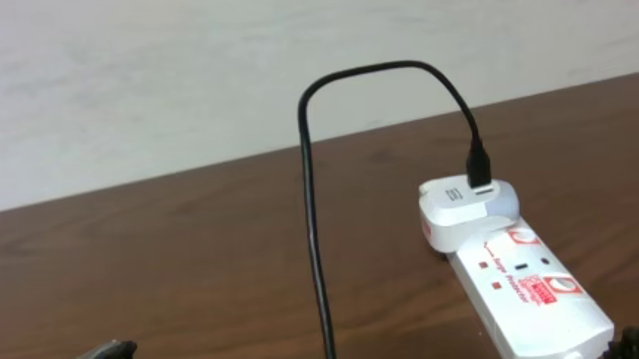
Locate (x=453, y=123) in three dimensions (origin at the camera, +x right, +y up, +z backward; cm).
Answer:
(16.6, 6.9, -58.0)

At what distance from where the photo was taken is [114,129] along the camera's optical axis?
1.981ft

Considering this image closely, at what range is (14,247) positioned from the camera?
543mm

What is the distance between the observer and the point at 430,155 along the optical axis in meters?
0.522

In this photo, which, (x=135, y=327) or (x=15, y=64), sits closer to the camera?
(x=135, y=327)

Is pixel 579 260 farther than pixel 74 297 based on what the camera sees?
No

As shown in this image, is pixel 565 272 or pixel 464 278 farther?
pixel 464 278

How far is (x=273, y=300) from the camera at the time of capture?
368 millimetres

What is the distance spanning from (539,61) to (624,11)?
0.390ft

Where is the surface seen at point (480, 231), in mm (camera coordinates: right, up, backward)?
(112, -36, -324)

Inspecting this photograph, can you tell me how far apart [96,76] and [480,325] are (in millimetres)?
499

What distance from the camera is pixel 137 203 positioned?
57.4 cm

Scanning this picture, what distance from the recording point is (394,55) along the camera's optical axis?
23.03 inches

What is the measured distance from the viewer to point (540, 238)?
1.187 feet

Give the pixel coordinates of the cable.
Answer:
(320, 310)

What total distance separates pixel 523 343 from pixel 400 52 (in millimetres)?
411

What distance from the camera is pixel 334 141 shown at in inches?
24.00

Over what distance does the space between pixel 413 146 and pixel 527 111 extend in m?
0.156
